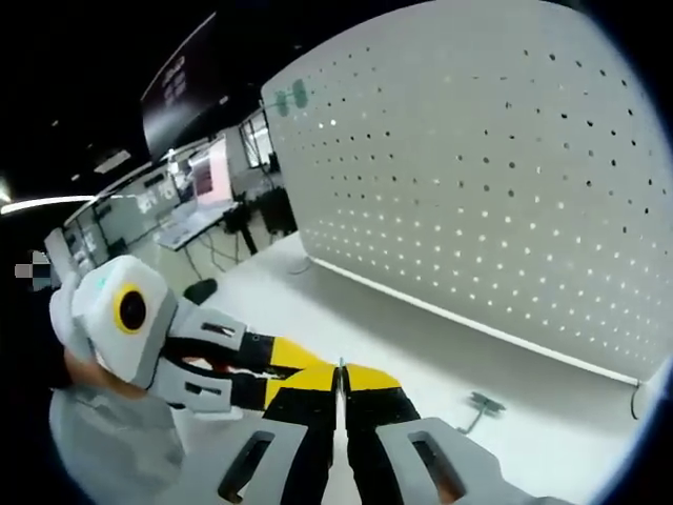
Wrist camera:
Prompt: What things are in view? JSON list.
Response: ["perforated white board", "white work surface", "gripper fingers with yellow and black parts", "second gripper device", "hand", "small green object", "dark screen", "laptop"]

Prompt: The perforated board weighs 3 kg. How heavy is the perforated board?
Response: 3 kg

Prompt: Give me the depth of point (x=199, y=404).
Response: about 3.6 inches

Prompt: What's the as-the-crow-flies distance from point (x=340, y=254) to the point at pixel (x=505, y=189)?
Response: about 11.1 inches

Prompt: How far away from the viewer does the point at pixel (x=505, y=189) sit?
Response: about 5.8 inches

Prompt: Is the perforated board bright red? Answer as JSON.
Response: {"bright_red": false, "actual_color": "white"}

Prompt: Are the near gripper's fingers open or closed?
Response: The near gripper's fingers are closed, with their tips together.

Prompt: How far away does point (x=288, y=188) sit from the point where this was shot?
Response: about 15.7 inches

